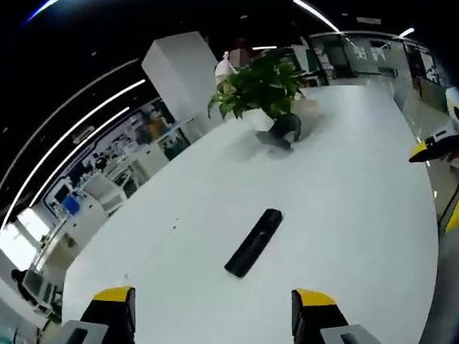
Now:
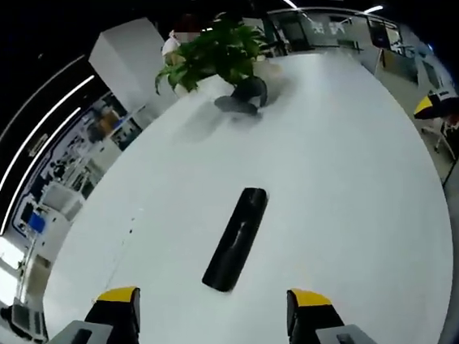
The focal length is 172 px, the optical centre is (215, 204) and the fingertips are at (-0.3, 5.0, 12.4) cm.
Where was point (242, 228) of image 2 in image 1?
[260, 235]
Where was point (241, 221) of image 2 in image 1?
[260, 231]
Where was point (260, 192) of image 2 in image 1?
[277, 213]
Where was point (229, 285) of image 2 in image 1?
[244, 272]
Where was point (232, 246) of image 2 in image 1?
[250, 246]
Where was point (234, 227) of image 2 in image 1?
[255, 234]
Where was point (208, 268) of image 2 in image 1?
[230, 259]
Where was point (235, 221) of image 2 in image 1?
[256, 230]
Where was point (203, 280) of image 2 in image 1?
[226, 266]
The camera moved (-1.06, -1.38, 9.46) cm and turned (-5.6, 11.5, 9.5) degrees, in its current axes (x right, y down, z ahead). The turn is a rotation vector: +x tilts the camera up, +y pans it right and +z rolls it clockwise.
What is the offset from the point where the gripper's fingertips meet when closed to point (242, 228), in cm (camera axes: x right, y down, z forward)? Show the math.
In image 1: (260, 235)
Lens distortion: too large to triangulate
Depth ≈ 22.0 cm
Right of the camera = (x - centre x) × depth / focal length = (242 - 215) × 22.0 / 172 = 3.5 cm
Down from the camera = (y - centre y) × depth / focal length = (228 - 204) × 22.0 / 172 = 3.1 cm
Offset = (right, down, depth) - fingertips = (3.5, 3.1, 22.0) - (-0.3, 5.0, 12.4) = (3.8, -1.9, 9.6) cm
Between the fingers? no
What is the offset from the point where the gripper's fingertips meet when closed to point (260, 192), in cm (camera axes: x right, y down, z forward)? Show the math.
In image 1: (277, 213)
Lens distortion: too large to triangulate
Depth ≈ 24.0 cm
Right of the camera ≈ 6.5 cm
Down from the camera ≈ -1.7 cm
Offset = (right, down, depth) - fingertips = (6.5, -1.7, 24.0) - (-0.3, 5.0, 12.4) = (6.8, -6.7, 11.6) cm
Between the fingers? no
